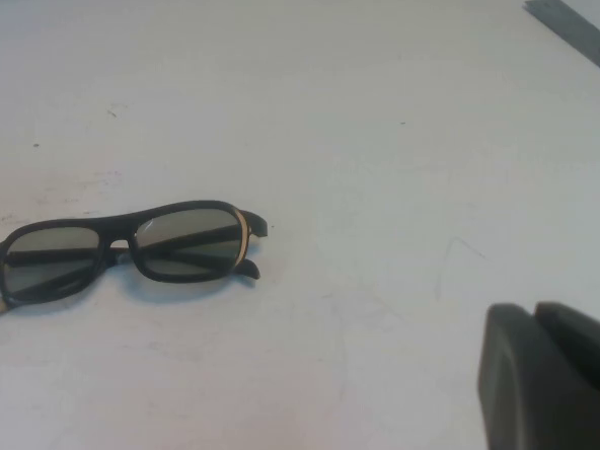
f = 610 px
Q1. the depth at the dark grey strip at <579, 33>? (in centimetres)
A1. 49.1cm

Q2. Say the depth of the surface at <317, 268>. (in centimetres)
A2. 33.0cm

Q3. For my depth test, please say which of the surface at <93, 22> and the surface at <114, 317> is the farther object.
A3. The surface at <93, 22>

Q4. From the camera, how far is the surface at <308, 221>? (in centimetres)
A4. 35.9cm

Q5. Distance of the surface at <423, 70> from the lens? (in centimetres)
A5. 47.5cm

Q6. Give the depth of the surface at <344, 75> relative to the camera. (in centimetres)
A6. 48.5cm

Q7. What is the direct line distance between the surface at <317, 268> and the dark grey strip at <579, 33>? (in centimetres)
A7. 31.6cm

